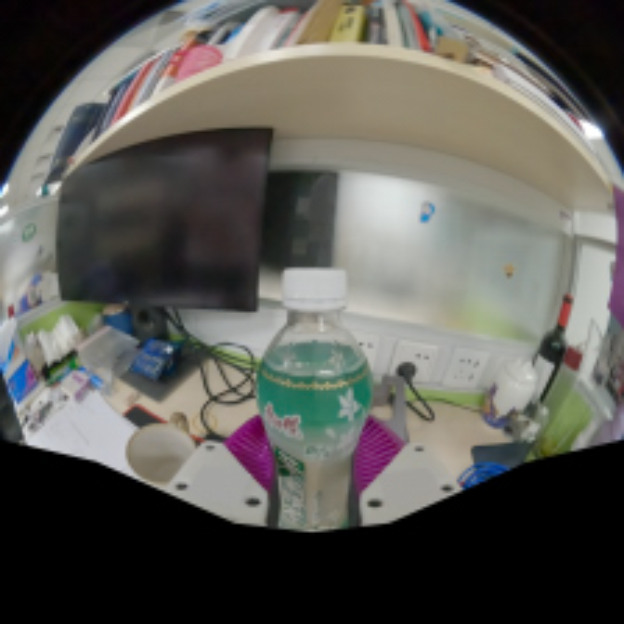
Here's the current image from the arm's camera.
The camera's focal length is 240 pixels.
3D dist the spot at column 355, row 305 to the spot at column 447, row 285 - 6.9 inches
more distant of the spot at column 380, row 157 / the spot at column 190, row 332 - the spot at column 190, row 332
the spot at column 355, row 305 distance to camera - 17.3 inches
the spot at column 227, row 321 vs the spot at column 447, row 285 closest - the spot at column 447, row 285
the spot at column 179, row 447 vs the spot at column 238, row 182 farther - the spot at column 238, row 182
